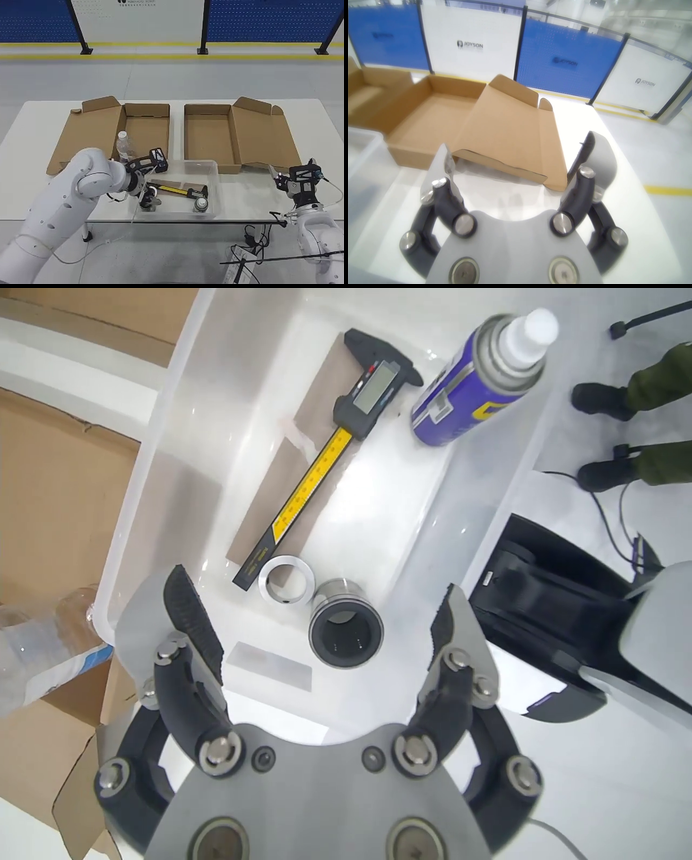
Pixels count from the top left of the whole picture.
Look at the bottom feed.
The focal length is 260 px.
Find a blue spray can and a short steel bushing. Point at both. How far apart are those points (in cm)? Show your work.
Blue spray can: pixel (475, 385), depth ≈ 13.3 cm
Short steel bushing: pixel (346, 629), depth ≈ 19.7 cm
Difference across the image ≈ 15.7 cm
Depth difference = 19.7 - 13.3 = 6.4 cm
Straight-line distance = √(difference across the image² + depth difference²) = √(15.7² + 6.4²) = 17.0 cm
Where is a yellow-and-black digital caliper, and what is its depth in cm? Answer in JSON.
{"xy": [323, 467], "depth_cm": 21.5}
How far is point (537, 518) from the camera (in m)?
0.61
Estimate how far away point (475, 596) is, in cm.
74.4
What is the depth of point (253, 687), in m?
0.16
